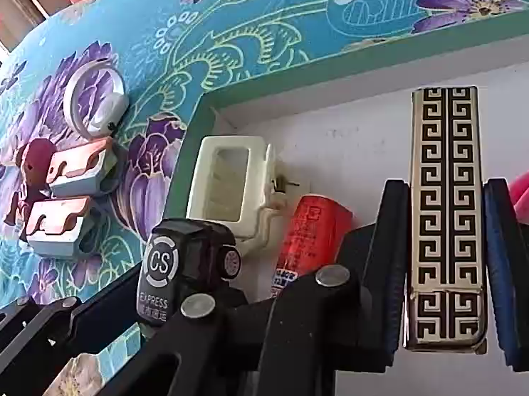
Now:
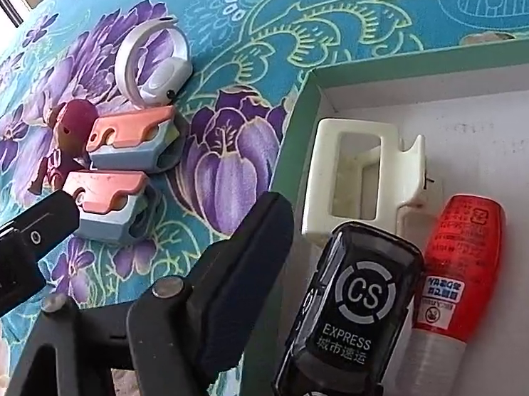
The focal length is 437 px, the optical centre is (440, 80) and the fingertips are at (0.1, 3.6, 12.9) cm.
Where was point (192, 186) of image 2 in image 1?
[128, 205]
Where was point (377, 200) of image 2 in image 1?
[243, 204]
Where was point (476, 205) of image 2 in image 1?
[313, 203]
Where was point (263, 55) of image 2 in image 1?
[182, 83]
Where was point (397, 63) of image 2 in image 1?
[275, 79]
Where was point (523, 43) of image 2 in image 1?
[388, 45]
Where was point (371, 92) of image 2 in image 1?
[259, 107]
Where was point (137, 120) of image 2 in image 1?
[83, 151]
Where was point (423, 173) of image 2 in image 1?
[273, 178]
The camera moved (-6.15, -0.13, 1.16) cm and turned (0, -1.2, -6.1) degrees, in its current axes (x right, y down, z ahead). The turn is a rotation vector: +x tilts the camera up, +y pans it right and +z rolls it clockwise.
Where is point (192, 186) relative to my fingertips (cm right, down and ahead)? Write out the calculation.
Same point in image 1: (128, 205)
Lens distortion: too large to triangulate
Estimated depth ≈ 20.4 cm
Right of the camera ≈ -13.4 cm
Down from the camera ≈ 5.7 cm
From the fingertips = (right, down, depth) - fingertips = (-13.4, 5.7, 20.4) - (0.1, 3.6, 12.9) = (-13.5, 2.1, 7.5) cm
Between the fingers? no
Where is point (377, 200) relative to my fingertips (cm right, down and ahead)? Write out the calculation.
Same point in image 1: (243, 204)
Lens distortion: too large to triangulate
Estimated depth ≈ 15.6 cm
Right of the camera = (x - centre x) · depth / focal length = (377 - 440) · 15.6 / 437 = -2.2 cm
Down from the camera = (y - centre y) · depth / focal length = (200 - 80) · 15.6 / 437 = 4.3 cm
From the fingertips = (right, down, depth) - fingertips = (-2.2, 4.3, 15.6) - (0.1, 3.6, 12.9) = (-2.3, 0.7, 2.7) cm
Between the fingers? no
